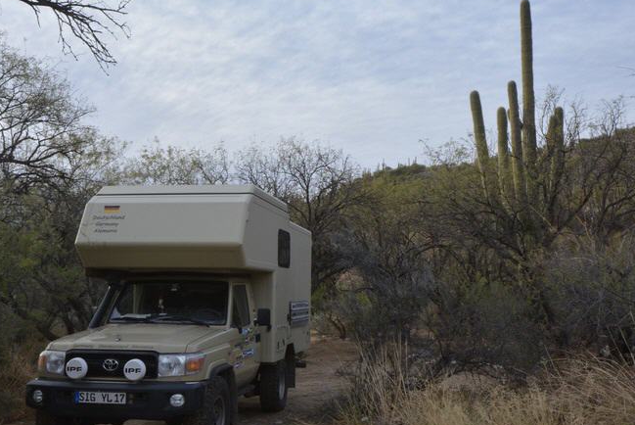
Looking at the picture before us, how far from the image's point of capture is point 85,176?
58.8 ft

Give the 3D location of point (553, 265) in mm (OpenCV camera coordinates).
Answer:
(3311, 749, 10415)

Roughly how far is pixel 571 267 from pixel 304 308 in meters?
4.22

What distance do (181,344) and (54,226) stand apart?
6075mm

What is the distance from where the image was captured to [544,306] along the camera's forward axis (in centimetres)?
1106

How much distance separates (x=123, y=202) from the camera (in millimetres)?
8411

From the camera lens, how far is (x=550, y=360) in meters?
8.68

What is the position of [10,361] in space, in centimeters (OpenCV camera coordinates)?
(-421, 204, 1006)

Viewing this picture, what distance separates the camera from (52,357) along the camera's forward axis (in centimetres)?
726

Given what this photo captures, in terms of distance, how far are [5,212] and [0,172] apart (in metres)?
6.44

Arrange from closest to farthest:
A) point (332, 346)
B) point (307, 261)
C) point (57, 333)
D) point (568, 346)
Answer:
point (568, 346), point (307, 261), point (57, 333), point (332, 346)

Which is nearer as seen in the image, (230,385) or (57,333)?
(230,385)

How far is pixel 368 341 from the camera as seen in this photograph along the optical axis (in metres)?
9.47

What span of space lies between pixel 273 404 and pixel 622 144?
8086 millimetres

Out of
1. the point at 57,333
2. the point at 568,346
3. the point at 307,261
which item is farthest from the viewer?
the point at 57,333

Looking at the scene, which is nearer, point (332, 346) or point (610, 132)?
point (610, 132)

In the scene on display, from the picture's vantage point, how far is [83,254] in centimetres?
834

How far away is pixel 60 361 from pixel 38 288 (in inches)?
164

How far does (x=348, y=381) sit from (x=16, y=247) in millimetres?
4623

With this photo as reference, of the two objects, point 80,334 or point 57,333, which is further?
point 57,333

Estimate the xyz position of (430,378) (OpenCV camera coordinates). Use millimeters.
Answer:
(1369, 2001, 8925)

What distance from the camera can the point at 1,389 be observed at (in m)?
7.89

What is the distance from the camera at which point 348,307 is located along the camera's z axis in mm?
9861
